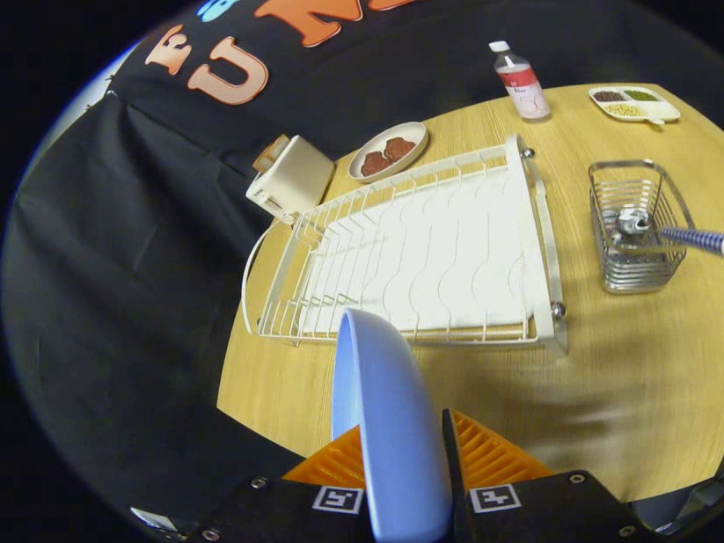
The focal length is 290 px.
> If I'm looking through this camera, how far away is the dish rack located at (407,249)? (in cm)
38.7
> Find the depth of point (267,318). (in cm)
42.0
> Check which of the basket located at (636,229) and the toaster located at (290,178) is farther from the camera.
toaster
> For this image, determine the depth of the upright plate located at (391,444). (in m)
0.073
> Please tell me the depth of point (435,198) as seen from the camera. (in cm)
39.4
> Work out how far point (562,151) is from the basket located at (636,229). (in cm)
19.0
